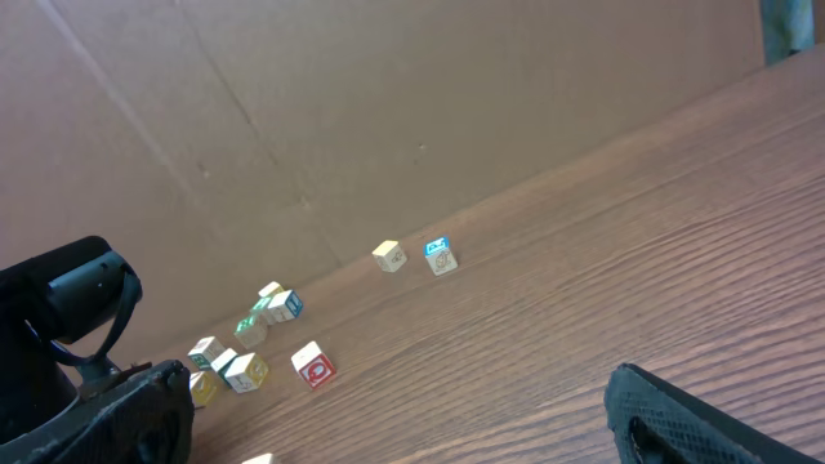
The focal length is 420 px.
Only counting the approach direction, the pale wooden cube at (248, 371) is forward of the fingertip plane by 29 cm.
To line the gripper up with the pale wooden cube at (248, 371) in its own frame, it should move 18 cm left and 27 cm down.
